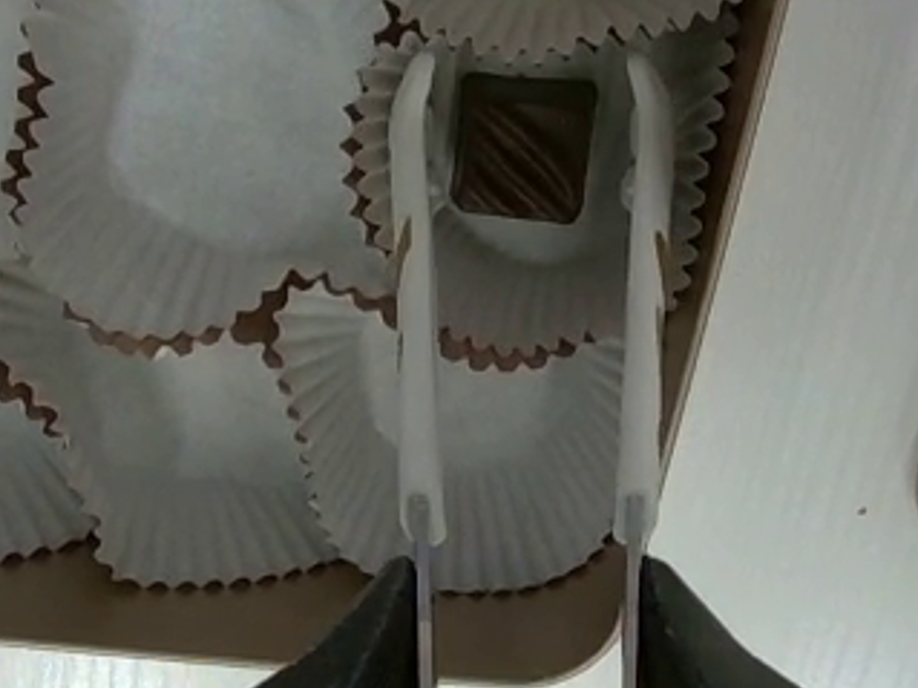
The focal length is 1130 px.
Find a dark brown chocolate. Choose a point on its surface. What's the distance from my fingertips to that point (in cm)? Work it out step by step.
Where the fingertips would meet: pixel (526, 586), depth: about 14.9 cm
Dark brown chocolate: pixel (525, 125), depth: about 21.1 cm
Forward = object depth - fingertip depth = 21.1 - 14.9 = 6.2 cm
Right of the fingertips: about -0.1 cm
Down from the fingertips: about -7.8 cm
Distance = sqrt(forward^2 + right^2 + down^2) = sqrt(6.2^2 + (-0.1)^2 + (-7.8)^2) = 10.0 cm
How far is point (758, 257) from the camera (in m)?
0.24
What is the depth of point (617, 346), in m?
0.21
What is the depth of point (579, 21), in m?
0.19
